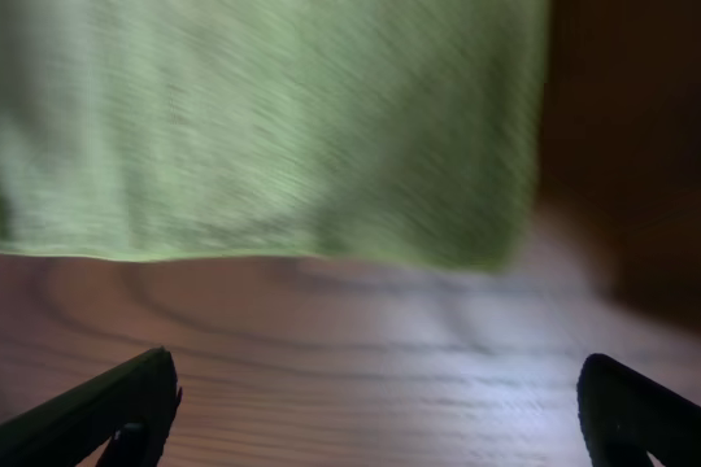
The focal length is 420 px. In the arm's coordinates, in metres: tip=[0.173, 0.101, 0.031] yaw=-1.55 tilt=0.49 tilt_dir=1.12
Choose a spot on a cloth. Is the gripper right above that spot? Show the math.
Cloth: at (194, 127)
Where the gripper would land: (433, 315)
Error right in the image ≈ -0.099 m
Error up in the image ≈ 0.058 m
Image right, in the arm's axes = (cos(yaw), sin(yaw)) = (cos(-1.55), sin(-1.55)) = (0.021, -1.000)
Image up, in the arm's axes = (-sin(yaw), cos(yaw)) = (1.000, 0.021)
Move = error right · image right + error up · image up = -0.099 · (0.021, -1.000) + 0.058 · (1.000, 0.021) = (0.056, 0.100) m
New position = tip + move = (0.173, 0.101) + (0.056, 0.100) = (0.229, 0.201) m
Length of the move = √(0.056² + 0.100²) = 0.115 m
Lined up (within 0.02 m)? 0.115 ≥ 0.02, so no
